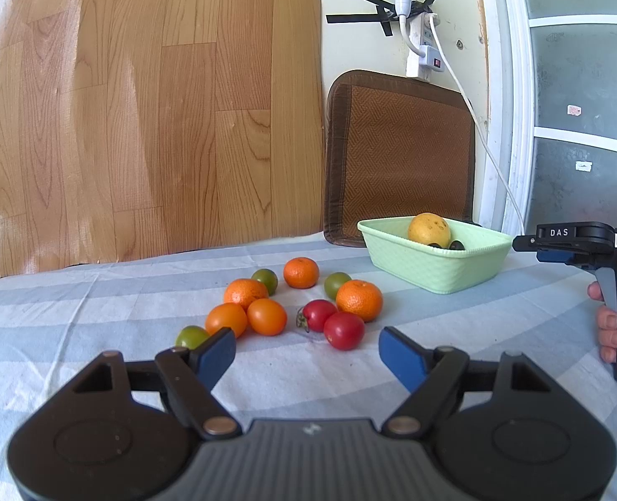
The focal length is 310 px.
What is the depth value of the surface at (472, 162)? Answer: It's about 0.633 metres away.
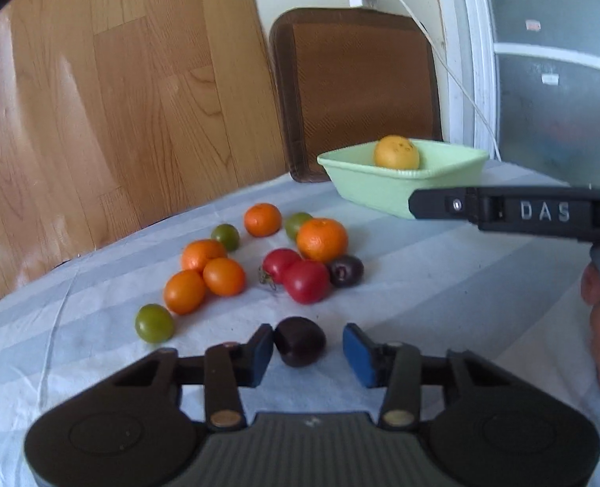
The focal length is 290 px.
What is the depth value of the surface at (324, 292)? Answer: It's about 0.194 metres away.
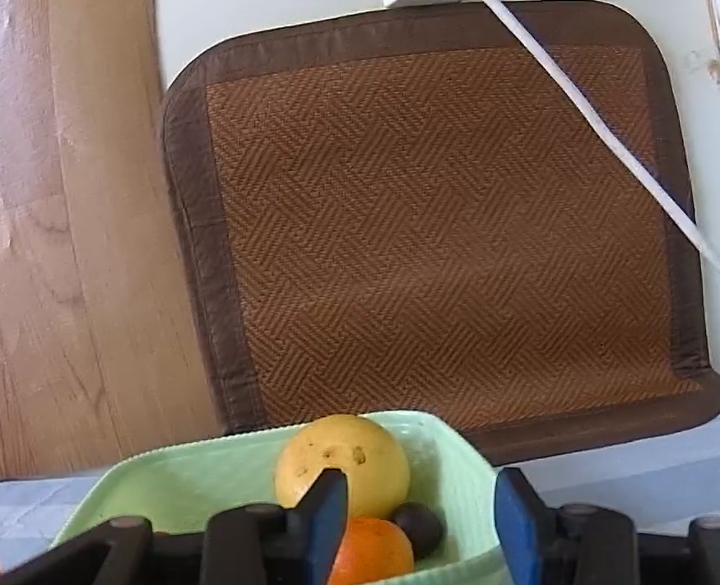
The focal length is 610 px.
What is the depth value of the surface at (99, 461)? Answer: It's about 0.462 metres away.
